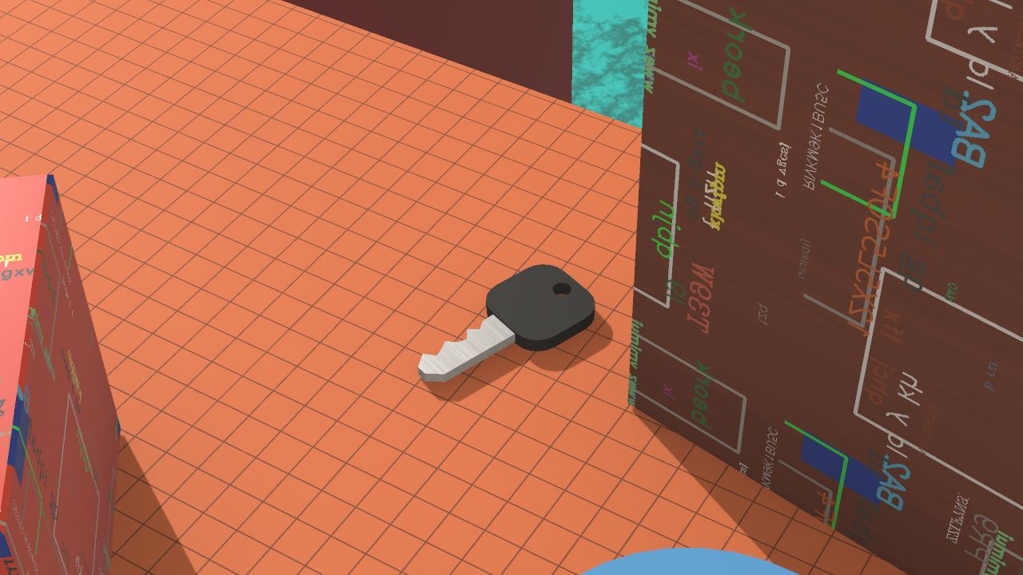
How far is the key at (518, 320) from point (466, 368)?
approx. 0.016m
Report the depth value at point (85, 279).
approx. 0.361m
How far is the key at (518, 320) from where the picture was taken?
approx. 0.345m
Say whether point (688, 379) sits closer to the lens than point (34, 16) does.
yes
